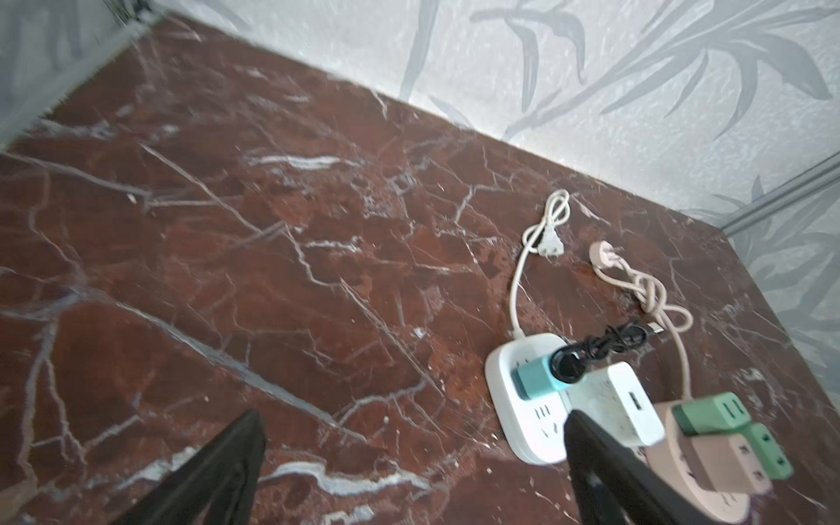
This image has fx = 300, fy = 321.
how far is the loose plug @ <552, 248> in front of gripper along the direction its pointing
Give it in cm. Reply in plain English.
In the gripper's forward direction, the gap from the tips to the loose plug @ <552, 248> measures 30.3 centimeters.
In the direction the fingers point, how far is the white charger @ <613, 405> ahead of the jaws, in cm? Reply in plain English.
Depth-wise, along the approach, the white charger @ <613, 405> lies in front of the fingers by 9.7 centimeters.
Before approaching the round pink power strip @ <713, 501>, how far must I move horizontally and vertically to be lined up, in cm? Reply in plain English.
You point straight at the round pink power strip @ <713, 501> after moving 28.6 centimeters to the right and 23.1 centimeters down.
how far do the fingers have to go forward to get to the teal plug @ <537, 376>
Give it in cm. Reply in plain English.
Looking down the gripper's axis, the fingertips are behind the teal plug @ <537, 376> by 11.4 centimeters.
